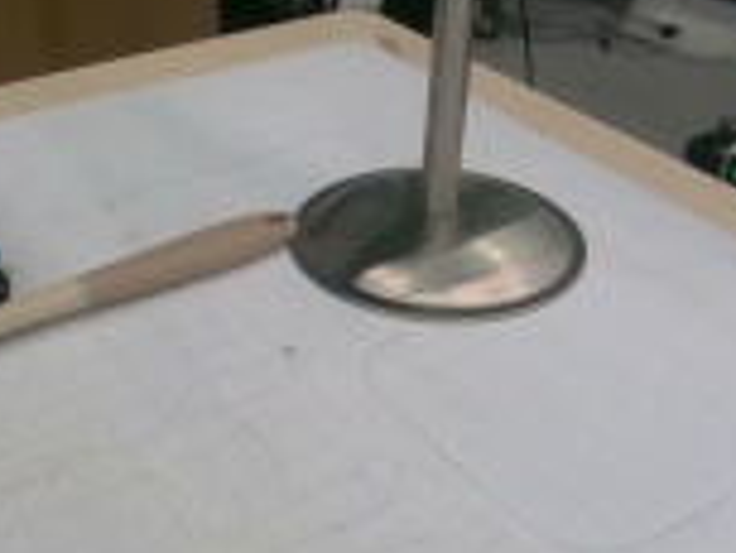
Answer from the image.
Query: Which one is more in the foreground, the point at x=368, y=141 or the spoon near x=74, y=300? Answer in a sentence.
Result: Comparing the point at x=368, y=141 with the spoon near x=74, y=300, the nearer to the camera is the spoon near x=74, y=300.
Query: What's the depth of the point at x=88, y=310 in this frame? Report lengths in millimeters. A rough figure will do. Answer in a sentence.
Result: The photo places the point at x=88, y=310 at a depth of 476 mm.
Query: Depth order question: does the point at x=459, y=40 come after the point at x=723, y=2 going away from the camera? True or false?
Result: False
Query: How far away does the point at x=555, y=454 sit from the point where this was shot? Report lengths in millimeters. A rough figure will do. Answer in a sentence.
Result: The camera sees the point at x=555, y=454 at a depth of 408 mm.
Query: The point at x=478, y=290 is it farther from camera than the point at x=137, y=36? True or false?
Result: False
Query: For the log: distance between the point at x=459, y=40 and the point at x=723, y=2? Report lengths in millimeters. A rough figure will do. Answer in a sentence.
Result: Measured in 3D, the distance from the point at x=459, y=40 to the point at x=723, y=2 is 2917 mm.
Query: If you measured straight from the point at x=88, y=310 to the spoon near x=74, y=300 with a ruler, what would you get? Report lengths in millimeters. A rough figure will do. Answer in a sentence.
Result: Measured in 3D, the distance from the point at x=88, y=310 to the spoon near x=74, y=300 is 12 mm.
